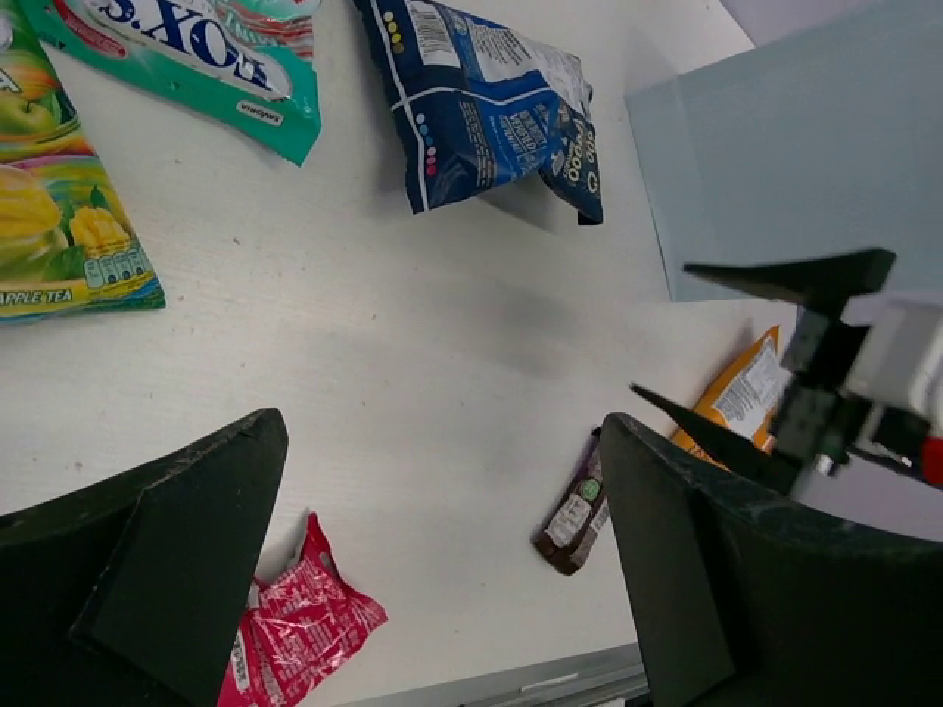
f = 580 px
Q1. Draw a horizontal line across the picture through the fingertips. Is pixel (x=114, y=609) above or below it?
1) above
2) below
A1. 2

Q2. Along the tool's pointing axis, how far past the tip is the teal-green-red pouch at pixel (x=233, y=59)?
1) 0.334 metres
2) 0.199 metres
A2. 2

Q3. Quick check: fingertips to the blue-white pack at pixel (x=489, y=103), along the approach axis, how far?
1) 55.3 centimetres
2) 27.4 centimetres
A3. 2

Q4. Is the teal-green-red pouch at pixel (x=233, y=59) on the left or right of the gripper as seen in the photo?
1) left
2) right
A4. 1

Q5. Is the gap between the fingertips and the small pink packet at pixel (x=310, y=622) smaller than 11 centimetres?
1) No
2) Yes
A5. 1

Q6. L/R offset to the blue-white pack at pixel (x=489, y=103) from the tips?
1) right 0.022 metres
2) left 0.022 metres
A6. 1

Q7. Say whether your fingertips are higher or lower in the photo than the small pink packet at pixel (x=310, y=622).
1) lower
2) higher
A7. 2

